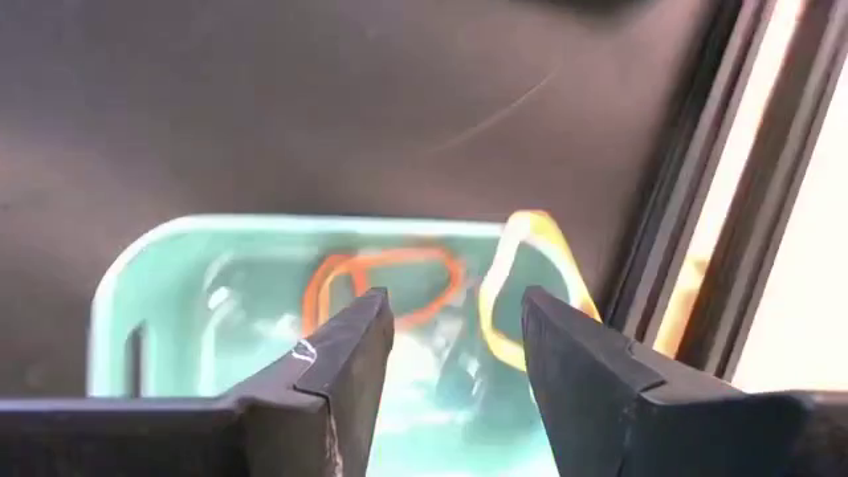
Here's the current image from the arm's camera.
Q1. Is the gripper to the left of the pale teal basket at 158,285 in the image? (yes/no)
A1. No

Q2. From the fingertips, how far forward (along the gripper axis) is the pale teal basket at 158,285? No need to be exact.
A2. 0.07 metres

